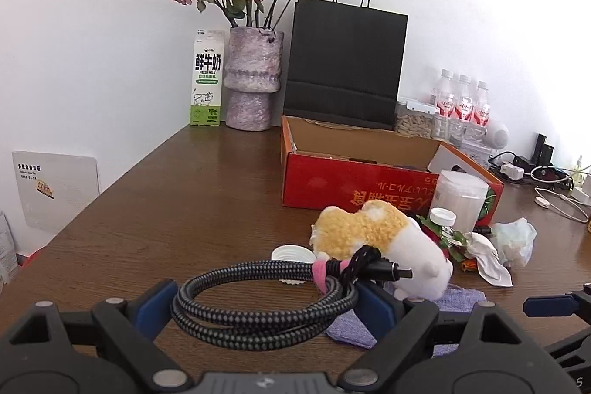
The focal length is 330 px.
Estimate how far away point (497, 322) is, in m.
0.074
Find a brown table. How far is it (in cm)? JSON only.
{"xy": [191, 199], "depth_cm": 41.3}
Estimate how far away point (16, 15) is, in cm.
73.8
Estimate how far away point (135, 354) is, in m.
0.066
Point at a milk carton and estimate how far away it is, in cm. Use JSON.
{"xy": [207, 79], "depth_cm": 71.7}
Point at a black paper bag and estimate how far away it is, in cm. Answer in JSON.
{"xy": [348, 64], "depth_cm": 66.3}
